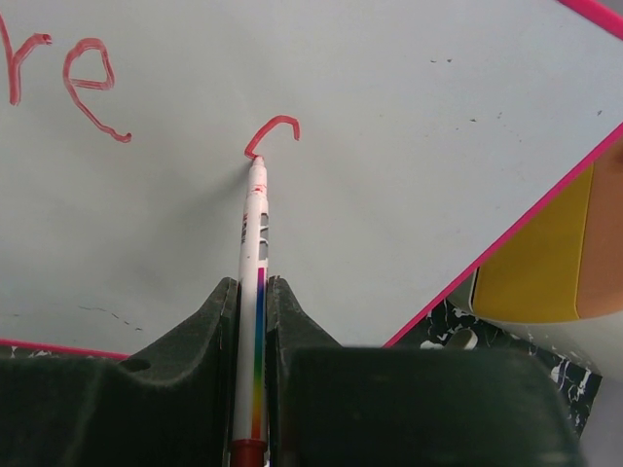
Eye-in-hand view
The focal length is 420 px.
- point (x=124, y=225) camera distance (inches): 7.9
- Euclidean distance point (x=40, y=139) to point (x=461, y=206) (inches): 8.2
- point (x=40, y=139) distance from lens (inches): 6.5
- point (x=124, y=225) to point (x=340, y=326) straight line (inches): 6.3
- depth excess of point (x=340, y=326) over point (x=461, y=206) (inches): 2.2
